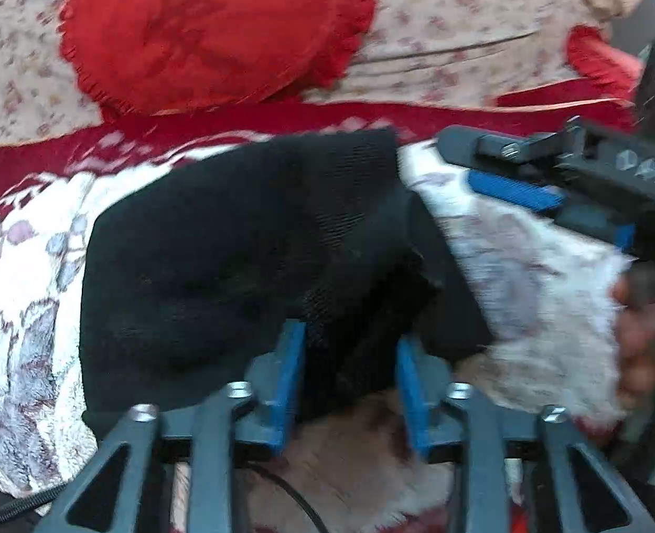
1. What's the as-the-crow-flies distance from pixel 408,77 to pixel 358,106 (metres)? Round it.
0.17 m
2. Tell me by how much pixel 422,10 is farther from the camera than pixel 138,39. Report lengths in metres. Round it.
0.14 m
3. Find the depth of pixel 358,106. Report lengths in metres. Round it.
0.35 m
